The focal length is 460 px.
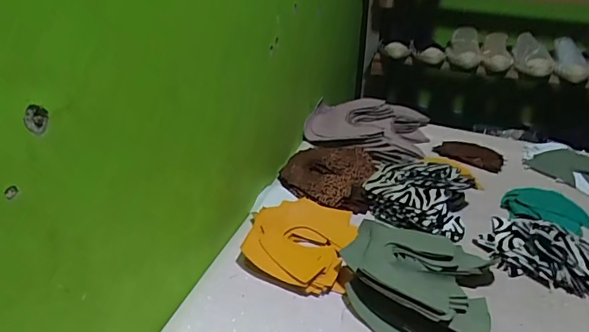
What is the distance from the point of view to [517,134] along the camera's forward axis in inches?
46.78

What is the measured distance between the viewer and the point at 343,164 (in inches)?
35.99

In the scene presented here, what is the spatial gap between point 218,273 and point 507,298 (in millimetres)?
423

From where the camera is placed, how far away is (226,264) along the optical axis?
68.3cm

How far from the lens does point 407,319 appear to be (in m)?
0.595

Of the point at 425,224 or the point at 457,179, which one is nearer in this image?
the point at 425,224

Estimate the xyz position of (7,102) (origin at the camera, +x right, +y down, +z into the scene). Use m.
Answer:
(-0.206, -0.046, 0.331)

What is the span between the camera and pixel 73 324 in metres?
0.434

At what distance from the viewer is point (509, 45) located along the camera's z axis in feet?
4.042

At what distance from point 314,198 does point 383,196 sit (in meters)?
0.122

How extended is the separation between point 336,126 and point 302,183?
234mm

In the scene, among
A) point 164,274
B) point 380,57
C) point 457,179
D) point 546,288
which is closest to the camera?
point 164,274

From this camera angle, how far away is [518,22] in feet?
4.621

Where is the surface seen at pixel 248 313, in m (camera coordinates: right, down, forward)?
(-0.062, 0.199, 0.623)

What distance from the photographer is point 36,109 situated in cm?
34.8

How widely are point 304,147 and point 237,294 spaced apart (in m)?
0.416

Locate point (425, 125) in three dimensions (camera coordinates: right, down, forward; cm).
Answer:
(31.2, -9.6, 109.4)

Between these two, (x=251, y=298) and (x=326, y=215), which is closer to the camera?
(x=251, y=298)

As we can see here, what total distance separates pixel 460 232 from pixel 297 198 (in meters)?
0.284

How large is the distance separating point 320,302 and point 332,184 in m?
0.248

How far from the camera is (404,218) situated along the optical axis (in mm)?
781

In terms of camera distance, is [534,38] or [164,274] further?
[534,38]

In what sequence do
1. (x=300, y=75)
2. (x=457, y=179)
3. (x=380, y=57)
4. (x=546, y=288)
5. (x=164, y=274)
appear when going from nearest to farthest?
(x=164, y=274)
(x=546, y=288)
(x=457, y=179)
(x=300, y=75)
(x=380, y=57)
